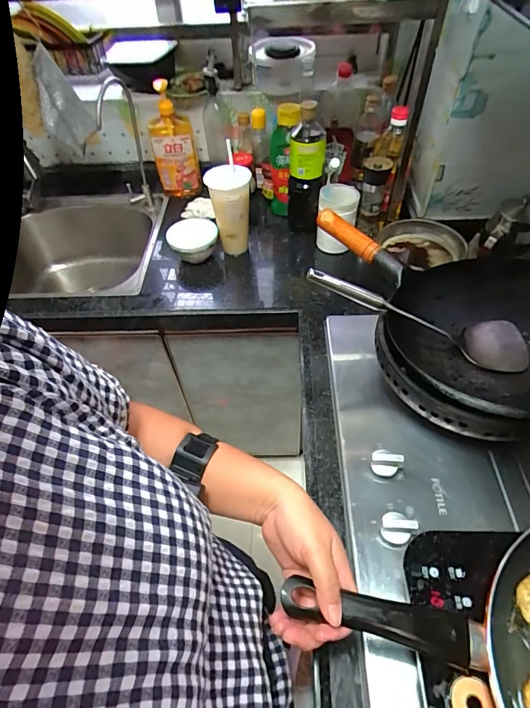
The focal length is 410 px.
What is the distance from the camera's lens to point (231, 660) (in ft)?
0.985

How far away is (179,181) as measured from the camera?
1079 millimetres

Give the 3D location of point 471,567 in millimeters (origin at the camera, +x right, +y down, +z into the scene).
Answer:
(214, 221, 426)

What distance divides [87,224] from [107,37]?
17.23 inches

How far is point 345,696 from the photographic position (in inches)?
17.69

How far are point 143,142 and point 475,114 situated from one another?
0.789 metres

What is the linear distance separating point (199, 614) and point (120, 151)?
3.838 ft

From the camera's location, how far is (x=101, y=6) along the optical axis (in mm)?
1069

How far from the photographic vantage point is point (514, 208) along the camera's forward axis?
0.802 m

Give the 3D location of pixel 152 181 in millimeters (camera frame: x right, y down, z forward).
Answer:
(-311, -477, 1134)

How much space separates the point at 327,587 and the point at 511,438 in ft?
1.130

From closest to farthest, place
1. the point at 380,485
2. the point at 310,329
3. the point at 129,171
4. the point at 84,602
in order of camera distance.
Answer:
the point at 84,602, the point at 380,485, the point at 310,329, the point at 129,171

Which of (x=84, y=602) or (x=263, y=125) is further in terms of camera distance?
(x=263, y=125)

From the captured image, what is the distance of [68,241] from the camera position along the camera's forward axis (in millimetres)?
1176

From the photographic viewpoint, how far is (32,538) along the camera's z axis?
0.193 m

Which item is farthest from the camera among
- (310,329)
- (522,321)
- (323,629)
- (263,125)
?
(263,125)

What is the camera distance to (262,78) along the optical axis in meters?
1.031

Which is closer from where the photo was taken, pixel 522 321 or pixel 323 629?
pixel 323 629

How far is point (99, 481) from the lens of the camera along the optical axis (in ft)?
0.779

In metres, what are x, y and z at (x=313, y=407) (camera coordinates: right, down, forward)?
(0.080, 0.089, 0.680)

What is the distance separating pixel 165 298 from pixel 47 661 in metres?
0.753

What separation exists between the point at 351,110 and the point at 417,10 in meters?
0.374
